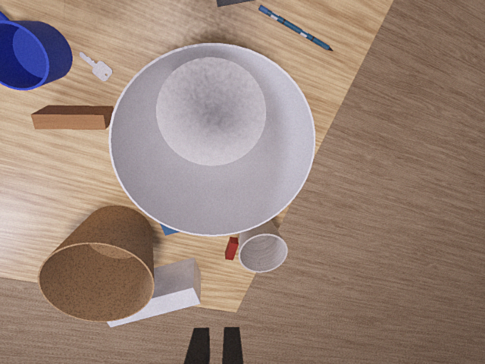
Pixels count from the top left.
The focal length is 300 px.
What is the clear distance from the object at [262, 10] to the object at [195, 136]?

~7.6 cm

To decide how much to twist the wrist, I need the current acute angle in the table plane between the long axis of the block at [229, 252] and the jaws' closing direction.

~74 deg

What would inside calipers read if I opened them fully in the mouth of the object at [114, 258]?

~17.2 cm

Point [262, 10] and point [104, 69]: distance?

~25.6 cm

